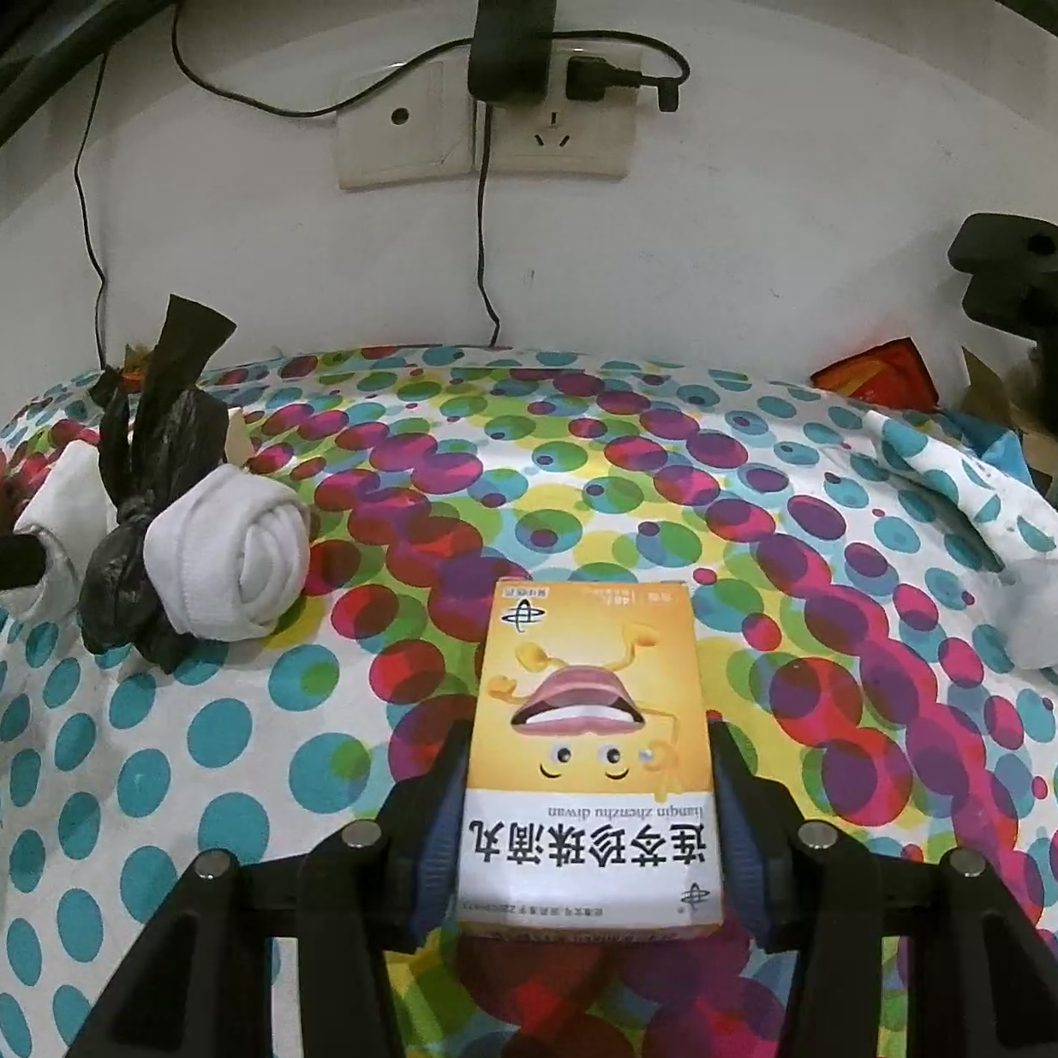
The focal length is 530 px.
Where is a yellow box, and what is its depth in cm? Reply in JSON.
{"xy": [589, 806], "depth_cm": 9.6}
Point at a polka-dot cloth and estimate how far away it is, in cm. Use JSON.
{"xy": [842, 546], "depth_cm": 19.8}
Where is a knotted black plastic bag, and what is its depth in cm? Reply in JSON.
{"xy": [176, 442], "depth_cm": 13.8}
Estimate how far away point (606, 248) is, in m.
0.254
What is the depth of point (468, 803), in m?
0.095
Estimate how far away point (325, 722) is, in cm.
13.5
